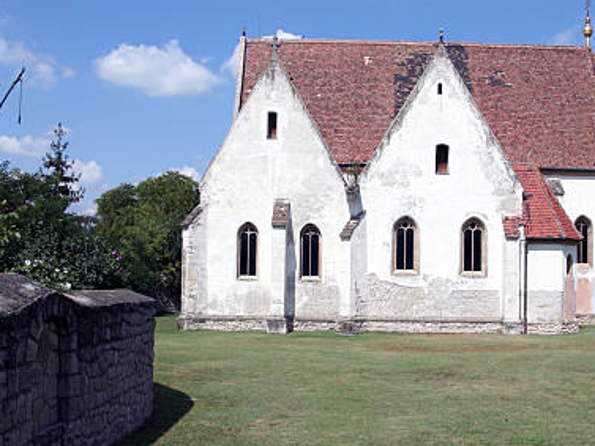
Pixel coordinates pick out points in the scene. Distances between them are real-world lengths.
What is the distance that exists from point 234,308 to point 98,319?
76.6 ft

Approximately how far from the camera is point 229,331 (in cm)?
3274

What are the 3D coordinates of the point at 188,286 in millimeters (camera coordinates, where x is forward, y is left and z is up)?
(33449, 4725, -2755)

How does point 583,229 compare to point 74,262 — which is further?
point 583,229

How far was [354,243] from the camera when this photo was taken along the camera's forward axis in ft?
107

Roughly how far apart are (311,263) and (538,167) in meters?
12.9

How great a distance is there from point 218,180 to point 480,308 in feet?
41.6

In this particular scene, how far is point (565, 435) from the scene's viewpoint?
1157 cm

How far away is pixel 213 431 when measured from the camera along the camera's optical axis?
12036mm

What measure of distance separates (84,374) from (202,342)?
707 inches

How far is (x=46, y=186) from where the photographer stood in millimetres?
16674

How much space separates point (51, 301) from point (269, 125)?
25.6 m

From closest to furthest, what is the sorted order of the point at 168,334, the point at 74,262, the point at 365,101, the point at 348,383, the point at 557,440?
the point at 557,440 → the point at 74,262 → the point at 348,383 → the point at 168,334 → the point at 365,101

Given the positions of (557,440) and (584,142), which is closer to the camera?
(557,440)

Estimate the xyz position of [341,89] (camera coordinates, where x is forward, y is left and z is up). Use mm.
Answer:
(38094, -2210, 6652)

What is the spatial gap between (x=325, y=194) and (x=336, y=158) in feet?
9.19

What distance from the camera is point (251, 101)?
3361cm

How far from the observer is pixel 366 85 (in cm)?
3825

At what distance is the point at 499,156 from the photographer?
3267cm

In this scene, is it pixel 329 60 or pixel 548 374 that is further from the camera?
pixel 329 60

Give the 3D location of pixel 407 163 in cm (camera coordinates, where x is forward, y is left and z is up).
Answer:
(3322, -483, 262)

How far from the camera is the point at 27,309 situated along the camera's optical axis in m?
7.82

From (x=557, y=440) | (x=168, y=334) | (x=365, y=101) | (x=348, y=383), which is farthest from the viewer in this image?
(x=365, y=101)
